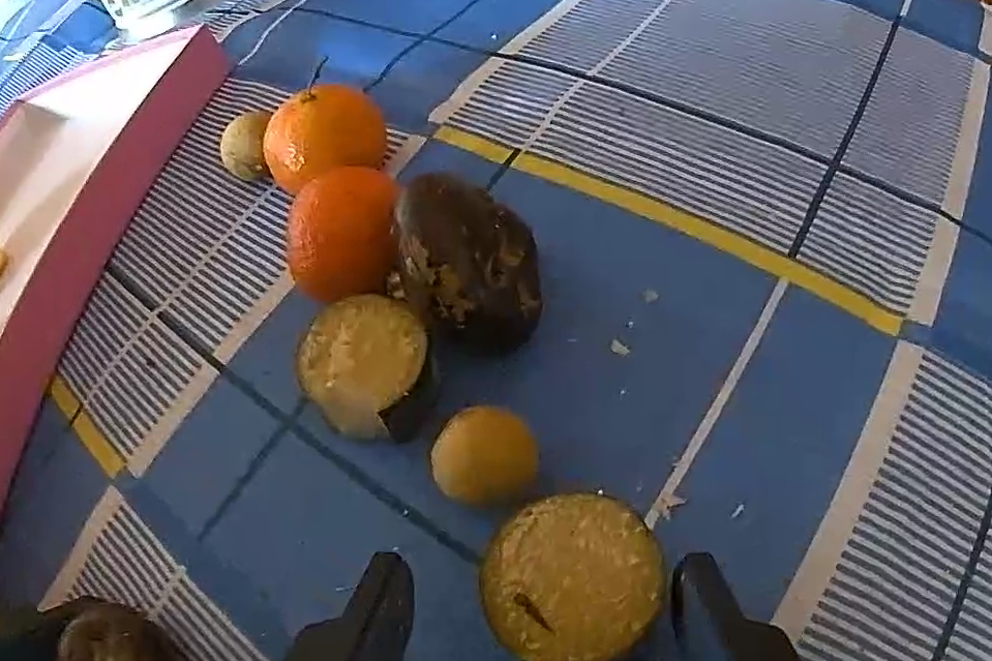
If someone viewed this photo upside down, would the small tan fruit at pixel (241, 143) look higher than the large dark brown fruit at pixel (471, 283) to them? no
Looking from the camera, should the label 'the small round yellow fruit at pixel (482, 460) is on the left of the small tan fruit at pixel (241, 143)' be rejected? yes
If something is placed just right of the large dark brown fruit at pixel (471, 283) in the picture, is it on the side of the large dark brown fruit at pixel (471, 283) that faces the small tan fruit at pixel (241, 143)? no
